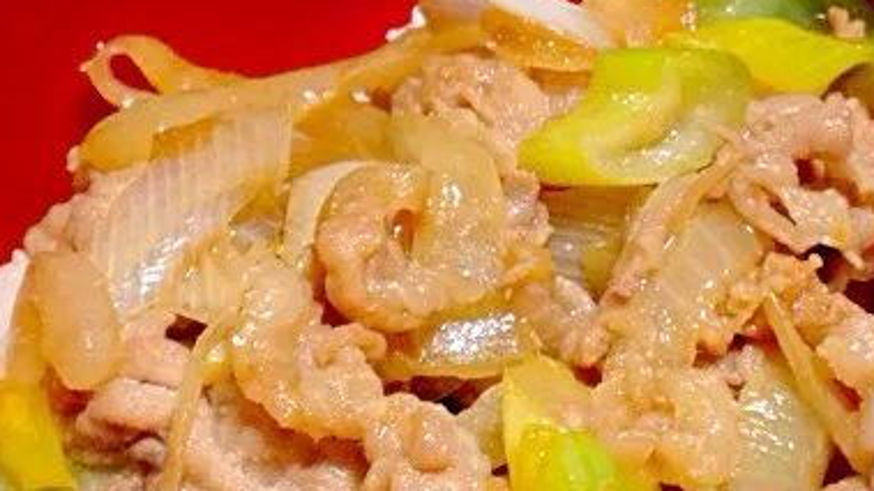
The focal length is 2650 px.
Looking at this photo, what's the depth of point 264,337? Around 24.2cm
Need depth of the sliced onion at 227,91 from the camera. Around 27.1cm
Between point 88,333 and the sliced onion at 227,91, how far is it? Around 3.6cm
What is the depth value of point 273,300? Around 24.4cm
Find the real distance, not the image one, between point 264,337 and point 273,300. Around 0.4cm
